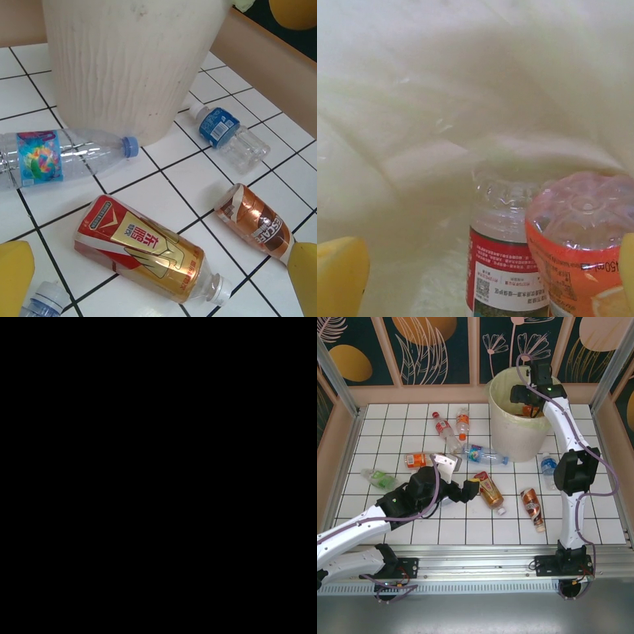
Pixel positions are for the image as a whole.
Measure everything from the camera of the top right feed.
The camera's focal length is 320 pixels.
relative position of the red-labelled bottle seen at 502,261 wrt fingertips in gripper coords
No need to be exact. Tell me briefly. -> Approximately 0.01 m right, 0.08 m down and 0.07 m forward.
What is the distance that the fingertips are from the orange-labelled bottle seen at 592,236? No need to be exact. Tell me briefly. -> Around 0.07 m to the orange-labelled bottle seen at 592,236.
